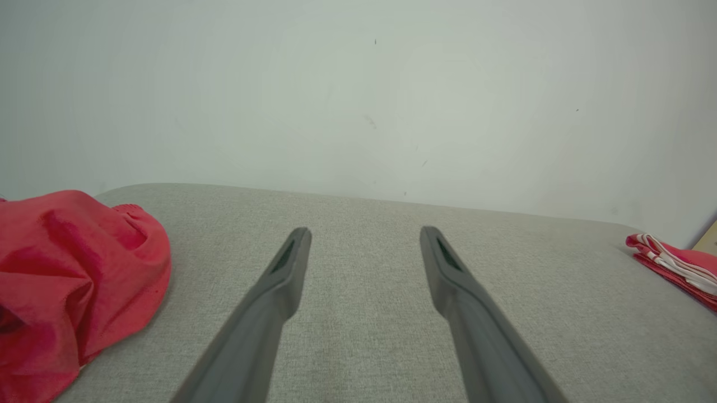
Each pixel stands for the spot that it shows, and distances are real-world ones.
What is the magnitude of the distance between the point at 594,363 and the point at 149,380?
327 millimetres

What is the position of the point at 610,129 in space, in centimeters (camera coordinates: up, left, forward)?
(18.9, -71.3, 74.8)

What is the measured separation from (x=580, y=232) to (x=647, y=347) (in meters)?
0.26

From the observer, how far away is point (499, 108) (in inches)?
26.58

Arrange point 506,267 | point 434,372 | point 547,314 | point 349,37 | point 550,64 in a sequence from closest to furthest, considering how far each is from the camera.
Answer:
point 434,372 < point 547,314 < point 506,267 < point 349,37 < point 550,64

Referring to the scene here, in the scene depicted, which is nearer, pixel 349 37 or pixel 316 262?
pixel 316 262

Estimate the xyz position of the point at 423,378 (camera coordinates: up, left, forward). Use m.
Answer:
(-0.125, -0.045, 0.185)

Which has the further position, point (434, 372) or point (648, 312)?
point (648, 312)

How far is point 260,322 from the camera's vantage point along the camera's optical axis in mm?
66

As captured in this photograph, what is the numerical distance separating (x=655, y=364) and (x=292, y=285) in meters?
0.34

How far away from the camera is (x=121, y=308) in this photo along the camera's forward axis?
6.45 inches

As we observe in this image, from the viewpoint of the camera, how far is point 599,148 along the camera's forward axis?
0.78 meters

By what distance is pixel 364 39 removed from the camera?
0.56 metres

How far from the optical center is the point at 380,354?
0.637ft

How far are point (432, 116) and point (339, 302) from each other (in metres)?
0.55

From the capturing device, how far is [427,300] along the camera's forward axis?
0.801 feet

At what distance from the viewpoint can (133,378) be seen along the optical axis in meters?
0.16

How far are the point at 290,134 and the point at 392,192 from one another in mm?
305

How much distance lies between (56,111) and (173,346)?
0.67m

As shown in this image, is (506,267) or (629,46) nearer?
(506,267)

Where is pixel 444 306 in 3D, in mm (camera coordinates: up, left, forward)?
(-32, -25, 78)

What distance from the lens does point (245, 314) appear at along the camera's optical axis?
0.220 ft

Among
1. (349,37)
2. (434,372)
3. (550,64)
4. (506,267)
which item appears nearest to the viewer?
(434,372)
